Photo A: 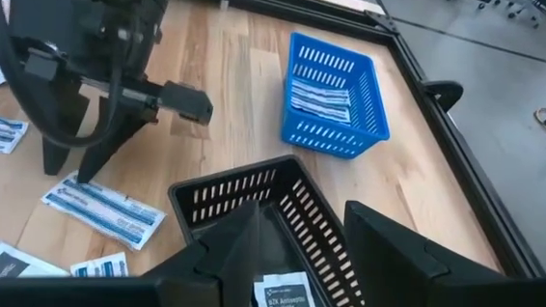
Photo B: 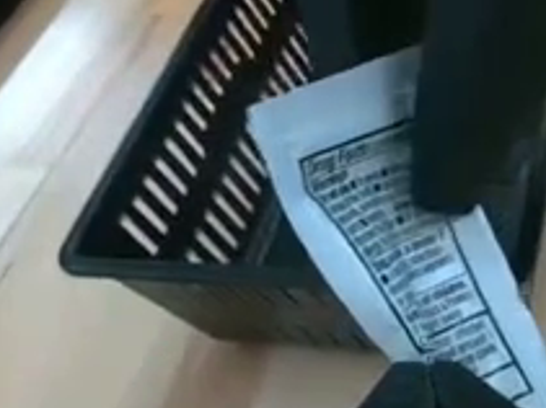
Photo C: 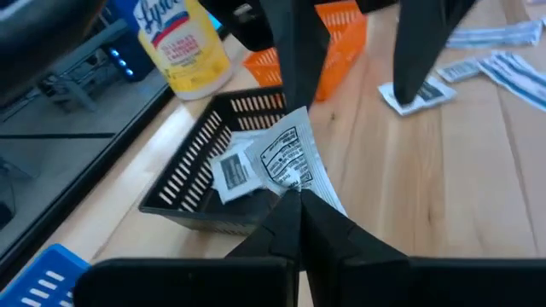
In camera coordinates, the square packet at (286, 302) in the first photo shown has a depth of 23.5 cm.
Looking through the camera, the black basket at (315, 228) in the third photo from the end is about 25.6 cm away.
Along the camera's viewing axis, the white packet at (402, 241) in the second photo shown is 11.1 cm out.
